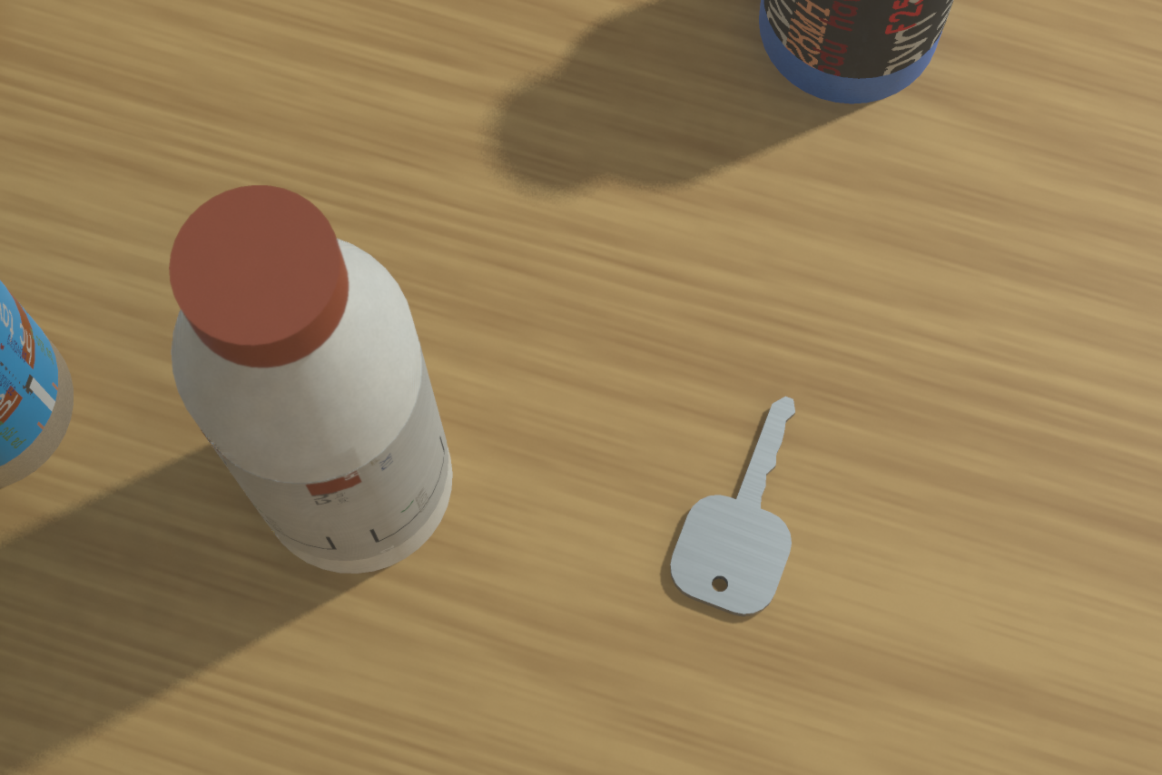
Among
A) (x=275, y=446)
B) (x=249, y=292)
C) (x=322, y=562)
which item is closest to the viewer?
(x=249, y=292)

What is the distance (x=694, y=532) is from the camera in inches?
18.77

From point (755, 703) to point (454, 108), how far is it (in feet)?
0.57

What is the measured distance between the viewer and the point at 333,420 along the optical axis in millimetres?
372

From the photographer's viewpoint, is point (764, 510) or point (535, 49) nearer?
point (764, 510)

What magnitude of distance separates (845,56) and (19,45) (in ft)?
0.72

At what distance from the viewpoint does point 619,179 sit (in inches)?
20.02

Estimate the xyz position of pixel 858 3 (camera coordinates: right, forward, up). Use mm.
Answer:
(66, 463, 91)

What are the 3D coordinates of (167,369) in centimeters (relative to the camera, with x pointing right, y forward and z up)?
(-10.4, 49.4, 0.4)

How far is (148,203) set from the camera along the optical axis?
0.51 meters

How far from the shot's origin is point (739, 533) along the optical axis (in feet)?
1.56

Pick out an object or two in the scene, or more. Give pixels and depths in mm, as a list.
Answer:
- bottle (308, 379): 360 mm

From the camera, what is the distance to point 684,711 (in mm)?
468

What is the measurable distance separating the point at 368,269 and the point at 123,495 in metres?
0.14

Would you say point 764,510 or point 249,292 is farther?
point 764,510

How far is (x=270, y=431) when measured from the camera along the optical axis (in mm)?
371

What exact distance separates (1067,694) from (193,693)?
0.687 ft

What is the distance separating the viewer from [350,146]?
1.679 feet
